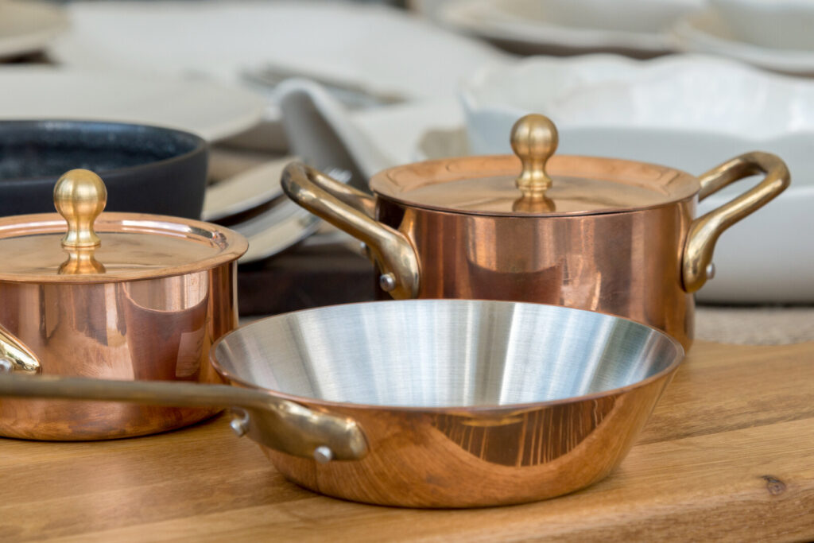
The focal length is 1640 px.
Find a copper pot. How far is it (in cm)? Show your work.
Location: (542, 225)
Edges: (285, 192), (774, 196)
Apparent span = √((774 - 285)² + (196 - 192)²) = 489 px
Real span ≈ 15.7 cm
Depth = focal length · real span / apparent span = 1640 · 15.7 / 489 = 52.7 cm
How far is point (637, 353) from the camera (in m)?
0.473
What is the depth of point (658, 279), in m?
0.529
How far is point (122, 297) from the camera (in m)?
0.474
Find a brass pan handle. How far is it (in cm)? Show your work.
Location: (728, 210)
Edges: (683, 281), (769, 153)
Apparent span = √((769 - 683)² + (281 - 153)²) = 154 px
Real span ≈ 5.1 cm
Depth = focal length · real span / apparent span = 1640 · 5.1 / 154 = 54.3 cm
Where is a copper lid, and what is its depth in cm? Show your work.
Location: (534, 180)
Edges: (370, 180), (698, 183)
Apparent span = √((698 - 370)² + (183 - 180)²) = 328 px
Real span ≈ 10.9 cm
Depth = focal length · real span / apparent span = 1640 · 10.9 / 328 = 54.5 cm
